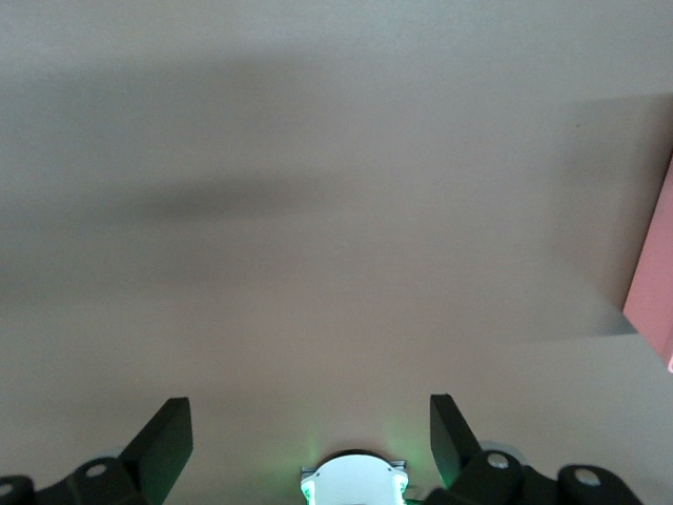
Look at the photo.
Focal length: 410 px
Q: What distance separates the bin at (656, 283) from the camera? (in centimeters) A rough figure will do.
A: 50
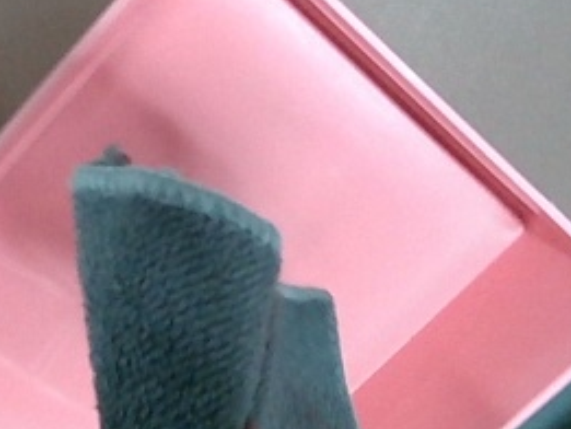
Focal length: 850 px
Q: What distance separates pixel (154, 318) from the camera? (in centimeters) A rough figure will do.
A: 13
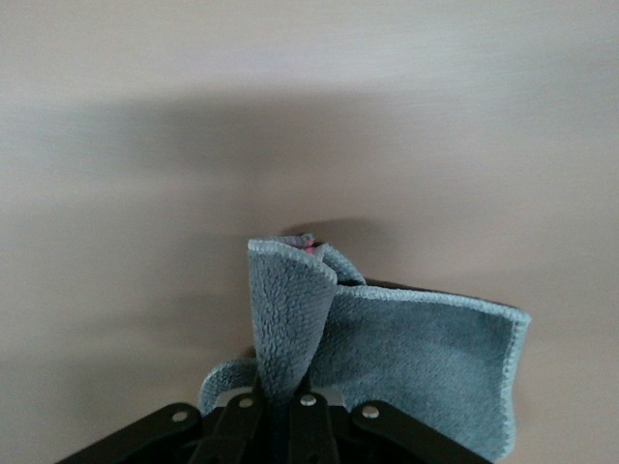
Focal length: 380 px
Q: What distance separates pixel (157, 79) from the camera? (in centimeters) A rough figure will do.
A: 15
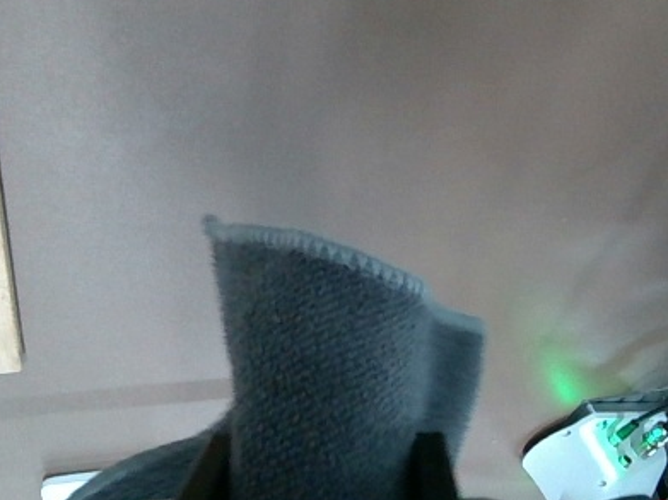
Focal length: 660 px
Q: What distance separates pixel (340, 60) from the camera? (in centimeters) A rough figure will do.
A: 42
